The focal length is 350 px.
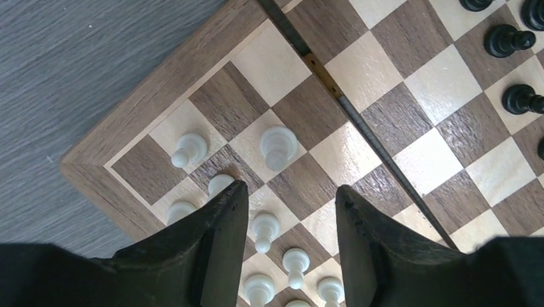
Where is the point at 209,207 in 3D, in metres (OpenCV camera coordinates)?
(-0.020, 0.017, 0.114)

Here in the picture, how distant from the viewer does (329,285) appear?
0.206 metres

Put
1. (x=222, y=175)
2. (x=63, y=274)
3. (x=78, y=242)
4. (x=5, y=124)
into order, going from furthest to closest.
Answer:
(x=78, y=242) > (x=5, y=124) > (x=222, y=175) > (x=63, y=274)

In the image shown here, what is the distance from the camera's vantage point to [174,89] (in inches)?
7.00

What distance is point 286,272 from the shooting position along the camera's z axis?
210 millimetres

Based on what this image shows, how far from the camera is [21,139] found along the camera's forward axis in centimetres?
22.1

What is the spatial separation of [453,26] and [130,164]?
0.182 m

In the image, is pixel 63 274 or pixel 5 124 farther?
pixel 5 124

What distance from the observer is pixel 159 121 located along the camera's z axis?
184 millimetres

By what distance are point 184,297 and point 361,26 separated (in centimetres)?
14.4

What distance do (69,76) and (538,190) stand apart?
10.92 inches

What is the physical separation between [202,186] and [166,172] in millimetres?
21

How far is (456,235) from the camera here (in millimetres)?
195

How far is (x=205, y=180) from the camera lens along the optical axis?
19.3 centimetres

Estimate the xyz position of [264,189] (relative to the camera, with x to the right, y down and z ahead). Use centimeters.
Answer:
(-0.4, 2.0, 19.3)

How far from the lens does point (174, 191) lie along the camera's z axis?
197mm

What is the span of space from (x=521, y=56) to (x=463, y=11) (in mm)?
39

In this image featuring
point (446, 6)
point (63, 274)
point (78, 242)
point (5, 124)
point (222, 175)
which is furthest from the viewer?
point (78, 242)

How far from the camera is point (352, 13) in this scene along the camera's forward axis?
0.529 ft

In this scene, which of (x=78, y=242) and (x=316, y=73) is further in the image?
(x=78, y=242)

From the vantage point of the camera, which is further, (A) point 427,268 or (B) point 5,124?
(B) point 5,124

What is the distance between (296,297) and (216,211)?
135 mm

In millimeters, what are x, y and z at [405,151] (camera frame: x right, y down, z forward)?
(72, -1, 181)
